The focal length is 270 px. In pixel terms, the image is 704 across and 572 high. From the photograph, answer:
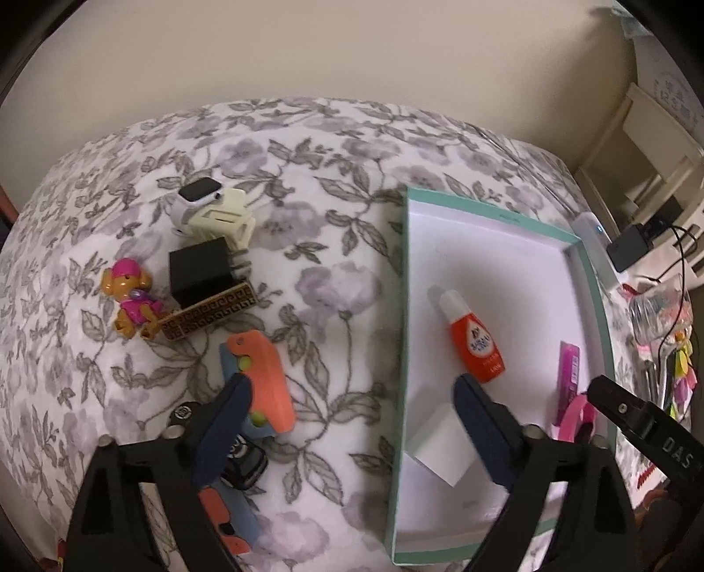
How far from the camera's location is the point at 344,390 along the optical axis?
180mm

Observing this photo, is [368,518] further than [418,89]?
No

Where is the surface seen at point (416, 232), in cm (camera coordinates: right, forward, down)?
(6.0, 23.7, -6.3)

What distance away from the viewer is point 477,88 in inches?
12.24

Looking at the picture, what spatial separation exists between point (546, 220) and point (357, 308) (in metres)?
0.287

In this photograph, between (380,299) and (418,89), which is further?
(418,89)

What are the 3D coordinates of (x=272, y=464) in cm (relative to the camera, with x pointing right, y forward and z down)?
(-5.3, 15.4, 11.0)

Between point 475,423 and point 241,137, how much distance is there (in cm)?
37.4

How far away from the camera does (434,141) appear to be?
1.032 feet

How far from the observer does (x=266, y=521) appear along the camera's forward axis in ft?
0.441

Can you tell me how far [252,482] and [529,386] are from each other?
222 mm

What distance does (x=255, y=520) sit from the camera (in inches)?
5.14

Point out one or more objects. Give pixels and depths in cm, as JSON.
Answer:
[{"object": "white plug", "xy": [440, 444], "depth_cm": 14.0}, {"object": "black plug", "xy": [199, 270], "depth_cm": 17.8}, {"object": "flower-patterned cloth", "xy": [334, 291], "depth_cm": 21.0}, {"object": "patterned brown bar", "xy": [211, 315], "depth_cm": 18.0}, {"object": "cream stand", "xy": [211, 208], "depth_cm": 20.2}]

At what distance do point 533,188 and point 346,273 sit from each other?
1.033 feet

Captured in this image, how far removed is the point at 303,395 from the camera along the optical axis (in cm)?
17.6

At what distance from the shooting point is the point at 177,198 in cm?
18.7

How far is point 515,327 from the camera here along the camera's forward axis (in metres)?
0.207

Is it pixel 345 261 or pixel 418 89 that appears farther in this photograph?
pixel 418 89
